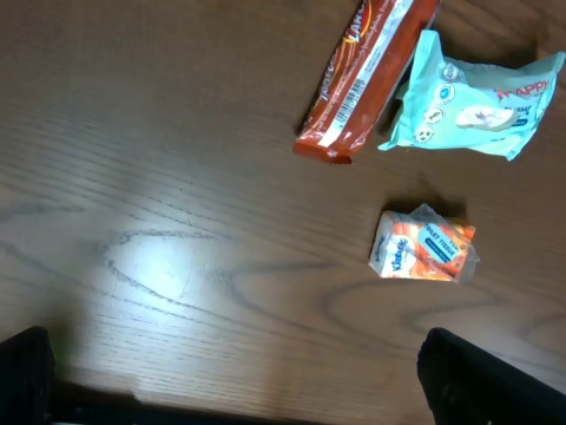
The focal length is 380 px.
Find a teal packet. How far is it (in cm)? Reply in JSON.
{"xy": [474, 105], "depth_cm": 25.7}
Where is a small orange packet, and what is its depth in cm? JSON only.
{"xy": [422, 249], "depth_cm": 31.4}
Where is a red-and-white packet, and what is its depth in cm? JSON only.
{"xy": [375, 48], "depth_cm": 25.5}
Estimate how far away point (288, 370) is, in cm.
39.1
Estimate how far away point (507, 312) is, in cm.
39.5
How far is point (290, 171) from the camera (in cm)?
30.7
